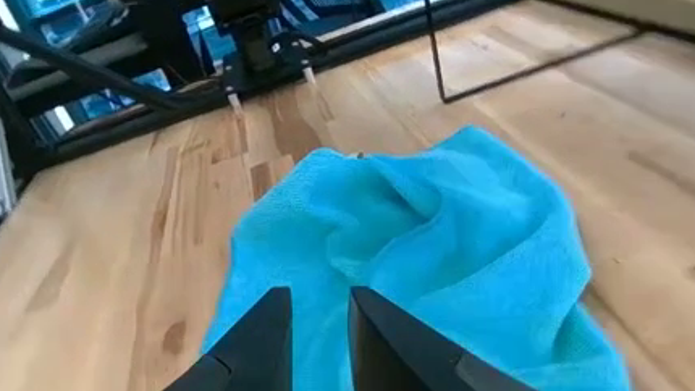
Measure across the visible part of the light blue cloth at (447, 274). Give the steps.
True size ≈ 22.1 cm
Endpoints: (224, 290), (587, 264)
Size in the image = √((587 − 224)² + (290 − 264)²) = 364 px
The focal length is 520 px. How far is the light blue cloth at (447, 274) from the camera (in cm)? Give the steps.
Depth = focal length × true size ÷ size in the image = 520 × 22.1 ÷ 364 = 31.6 cm
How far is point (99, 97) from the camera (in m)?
0.92
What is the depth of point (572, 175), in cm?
35.9
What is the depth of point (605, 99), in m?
0.42
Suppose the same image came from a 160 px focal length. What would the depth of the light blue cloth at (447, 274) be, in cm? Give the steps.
Depth = focal length × true size ÷ size in the image = 160 × 22.1 ÷ 364 = 9.7 cm
